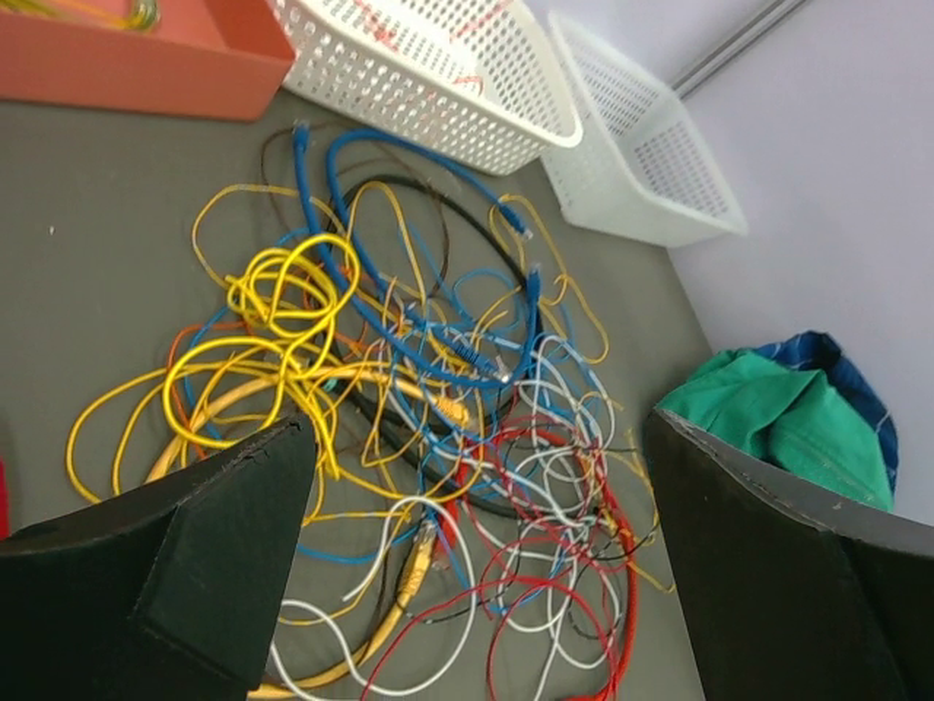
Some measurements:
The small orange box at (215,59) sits 12.2 inches from the gripper's fingertips.
